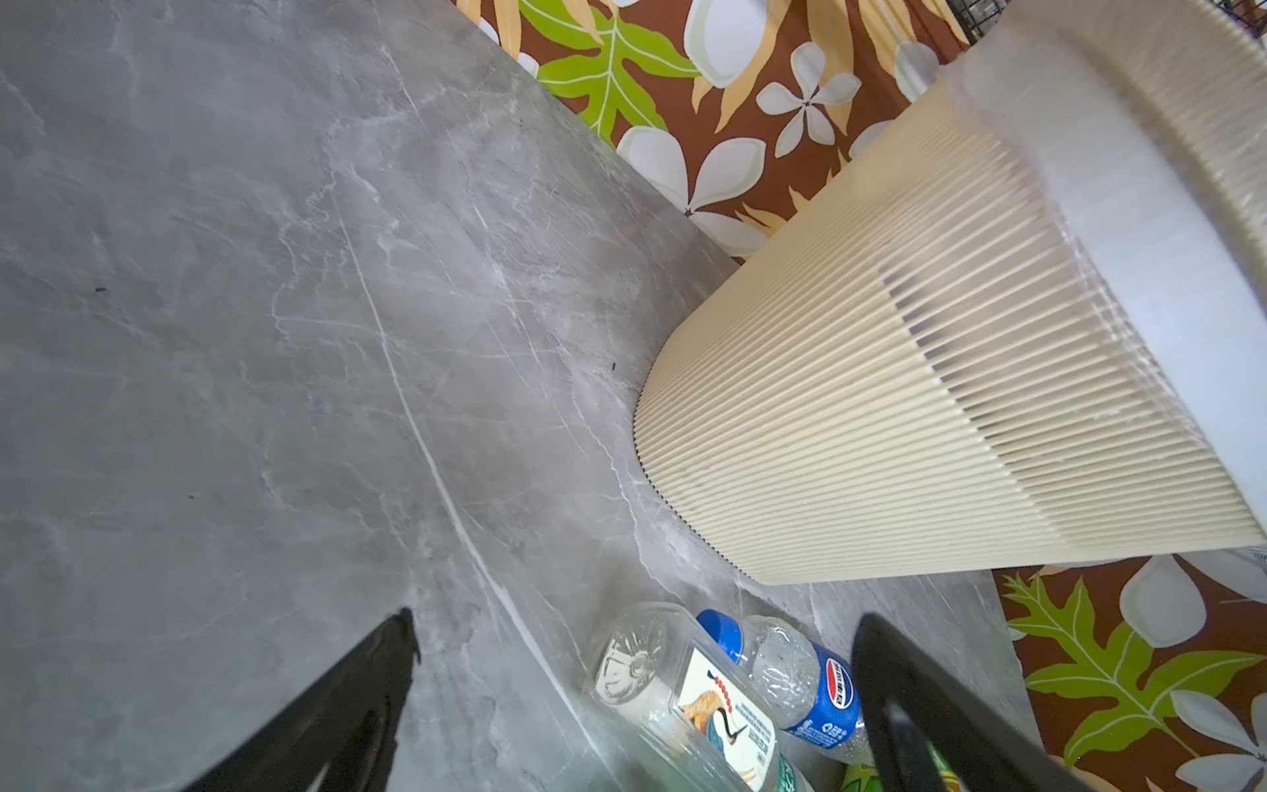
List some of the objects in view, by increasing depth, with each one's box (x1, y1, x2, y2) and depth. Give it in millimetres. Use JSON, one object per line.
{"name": "beige ribbed plastic bin", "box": [635, 0, 1267, 583], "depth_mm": 163}
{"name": "clear plastic bottle", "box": [587, 603, 812, 792], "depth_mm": 203}
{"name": "clear plastic bottle", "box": [698, 610, 873, 764], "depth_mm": 271}

